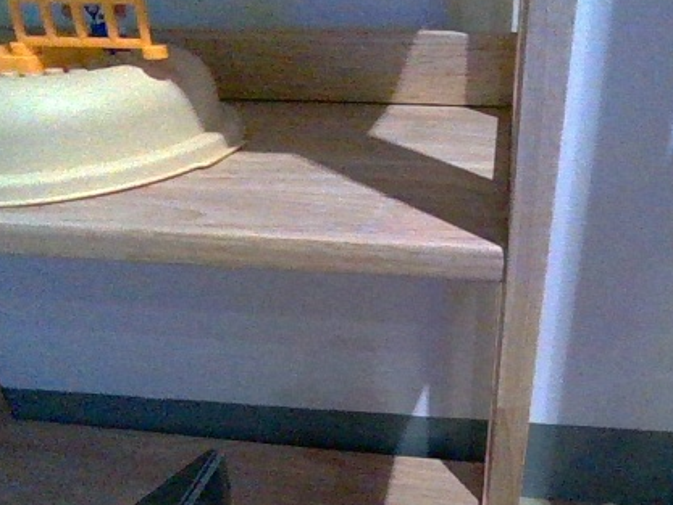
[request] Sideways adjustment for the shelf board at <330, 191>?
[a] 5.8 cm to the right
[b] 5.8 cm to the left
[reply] [b] 5.8 cm to the left
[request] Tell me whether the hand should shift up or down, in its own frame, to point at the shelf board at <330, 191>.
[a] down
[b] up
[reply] [a] down
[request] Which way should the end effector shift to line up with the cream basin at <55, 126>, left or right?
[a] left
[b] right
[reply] [a] left
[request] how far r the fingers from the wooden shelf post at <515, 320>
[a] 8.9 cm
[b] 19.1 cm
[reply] [b] 19.1 cm
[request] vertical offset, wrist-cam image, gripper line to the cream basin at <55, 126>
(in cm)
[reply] 0.8 cm up
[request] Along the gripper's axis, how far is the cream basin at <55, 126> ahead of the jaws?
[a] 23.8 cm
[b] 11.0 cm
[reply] [a] 23.8 cm
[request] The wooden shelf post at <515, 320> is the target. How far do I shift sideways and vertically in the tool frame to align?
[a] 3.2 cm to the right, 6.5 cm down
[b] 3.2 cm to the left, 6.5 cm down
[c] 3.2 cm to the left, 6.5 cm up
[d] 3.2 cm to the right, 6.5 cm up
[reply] [a] 3.2 cm to the right, 6.5 cm down
